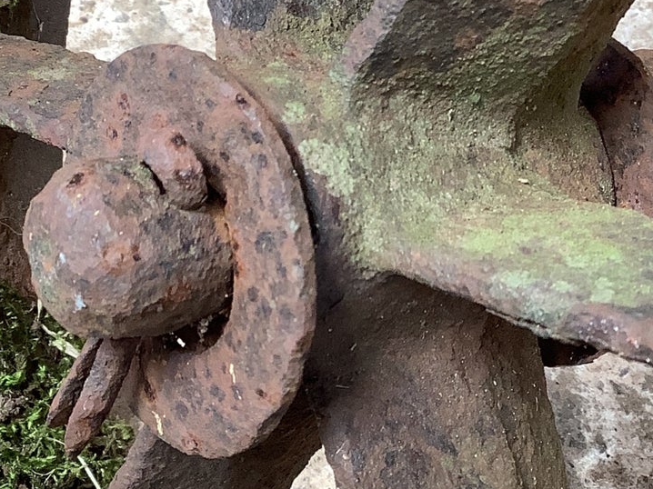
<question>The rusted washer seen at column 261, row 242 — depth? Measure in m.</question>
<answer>0.316 m</answer>
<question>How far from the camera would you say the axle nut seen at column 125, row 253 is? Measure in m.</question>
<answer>0.313 m</answer>
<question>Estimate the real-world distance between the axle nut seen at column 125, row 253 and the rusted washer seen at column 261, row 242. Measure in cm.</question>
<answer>2.1 cm</answer>
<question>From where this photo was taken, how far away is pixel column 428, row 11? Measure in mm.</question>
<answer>319 mm</answer>
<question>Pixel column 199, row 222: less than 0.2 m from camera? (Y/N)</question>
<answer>N</answer>
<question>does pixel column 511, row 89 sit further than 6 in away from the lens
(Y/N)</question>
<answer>Y</answer>
